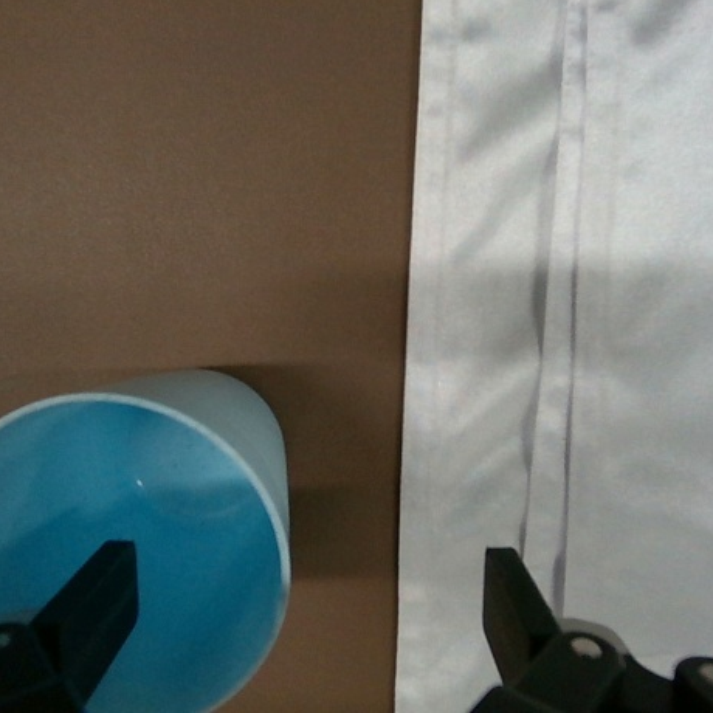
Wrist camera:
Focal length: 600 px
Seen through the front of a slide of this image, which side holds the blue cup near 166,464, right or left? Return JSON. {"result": "left"}
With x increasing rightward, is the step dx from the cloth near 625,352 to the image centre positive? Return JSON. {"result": "no"}
